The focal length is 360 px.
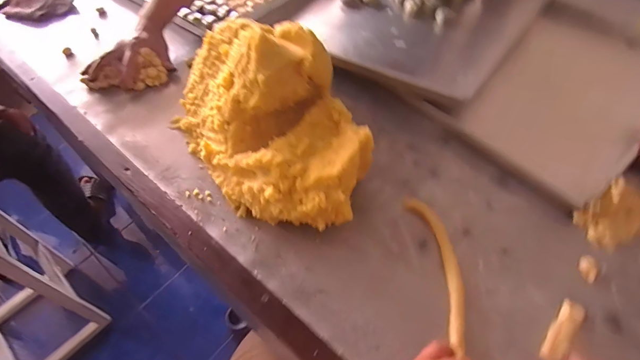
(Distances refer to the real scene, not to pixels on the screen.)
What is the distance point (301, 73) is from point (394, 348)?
0.412 m

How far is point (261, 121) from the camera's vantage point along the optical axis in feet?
1.909

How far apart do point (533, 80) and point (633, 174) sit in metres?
0.233

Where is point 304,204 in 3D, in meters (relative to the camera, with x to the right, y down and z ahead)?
(-0.024, 0.035, 0.501)

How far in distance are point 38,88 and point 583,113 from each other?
1.070 meters

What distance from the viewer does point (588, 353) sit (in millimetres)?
441

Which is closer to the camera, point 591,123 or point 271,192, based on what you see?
point 271,192

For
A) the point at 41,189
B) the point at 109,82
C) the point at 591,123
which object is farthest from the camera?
the point at 41,189

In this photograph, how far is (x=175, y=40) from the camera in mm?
801

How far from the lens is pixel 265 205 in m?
0.520

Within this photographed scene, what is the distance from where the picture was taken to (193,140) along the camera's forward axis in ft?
2.118

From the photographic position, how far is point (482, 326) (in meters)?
0.468

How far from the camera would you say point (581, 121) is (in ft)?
2.169

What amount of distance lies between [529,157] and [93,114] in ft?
2.663

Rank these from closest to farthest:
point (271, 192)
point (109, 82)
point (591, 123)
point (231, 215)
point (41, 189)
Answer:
point (271, 192) → point (231, 215) → point (591, 123) → point (109, 82) → point (41, 189)

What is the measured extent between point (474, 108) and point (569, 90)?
0.576 feet

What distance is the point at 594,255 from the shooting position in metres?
0.525

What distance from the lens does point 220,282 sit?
0.494 metres

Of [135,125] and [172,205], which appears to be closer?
[172,205]

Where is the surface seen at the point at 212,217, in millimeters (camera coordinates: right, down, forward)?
(-172, 60, 558)

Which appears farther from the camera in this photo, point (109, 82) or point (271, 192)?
point (109, 82)

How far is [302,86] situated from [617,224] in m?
0.511

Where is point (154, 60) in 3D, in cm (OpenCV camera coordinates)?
(-35.3, -25.5, 74.6)
